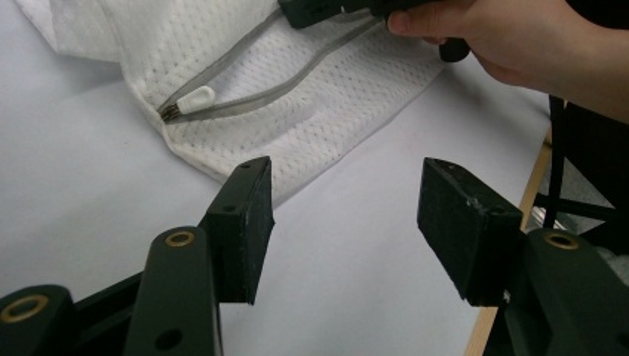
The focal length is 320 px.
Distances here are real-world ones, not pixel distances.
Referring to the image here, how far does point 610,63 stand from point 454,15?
10.6cm

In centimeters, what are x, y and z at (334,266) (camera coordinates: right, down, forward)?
(1.1, 4.8, 17.7)

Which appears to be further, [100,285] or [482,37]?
[482,37]

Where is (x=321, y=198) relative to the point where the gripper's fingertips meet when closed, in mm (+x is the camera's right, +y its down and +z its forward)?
(-6, 10, 79)

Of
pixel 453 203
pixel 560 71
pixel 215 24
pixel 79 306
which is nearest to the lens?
pixel 79 306

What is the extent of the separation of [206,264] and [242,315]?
10.0cm

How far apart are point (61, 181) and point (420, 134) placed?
0.22 meters

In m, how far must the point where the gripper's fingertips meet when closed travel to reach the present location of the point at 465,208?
0.04

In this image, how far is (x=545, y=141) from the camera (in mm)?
305

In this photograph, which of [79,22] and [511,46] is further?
[511,46]

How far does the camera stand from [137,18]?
0.541 ft

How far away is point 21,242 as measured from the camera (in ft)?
0.43

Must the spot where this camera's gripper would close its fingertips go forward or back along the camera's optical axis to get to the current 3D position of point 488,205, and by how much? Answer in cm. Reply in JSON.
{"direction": "back", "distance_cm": 3.7}

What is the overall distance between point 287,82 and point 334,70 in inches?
1.56

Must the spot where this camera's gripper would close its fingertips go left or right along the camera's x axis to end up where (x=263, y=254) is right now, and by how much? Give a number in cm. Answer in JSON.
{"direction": "left", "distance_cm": 2.5}

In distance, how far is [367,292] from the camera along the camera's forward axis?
17.8 centimetres

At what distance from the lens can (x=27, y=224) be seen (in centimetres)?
13.4

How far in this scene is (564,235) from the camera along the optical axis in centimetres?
7.1

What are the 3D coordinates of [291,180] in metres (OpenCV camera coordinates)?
(-0.013, 0.001, 0.187)

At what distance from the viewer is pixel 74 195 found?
144mm

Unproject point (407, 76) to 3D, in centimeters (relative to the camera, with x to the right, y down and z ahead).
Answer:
(7.4, -8.2, 25.9)

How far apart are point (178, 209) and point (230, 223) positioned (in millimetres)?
98

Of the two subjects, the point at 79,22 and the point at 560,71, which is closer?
the point at 79,22

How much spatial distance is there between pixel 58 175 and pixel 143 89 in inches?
2.31

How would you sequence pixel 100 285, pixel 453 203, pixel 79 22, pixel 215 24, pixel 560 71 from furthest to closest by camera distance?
pixel 560 71 → pixel 215 24 → pixel 79 22 → pixel 100 285 → pixel 453 203

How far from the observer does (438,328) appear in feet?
0.61

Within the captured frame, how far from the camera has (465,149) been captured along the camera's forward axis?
0.26m
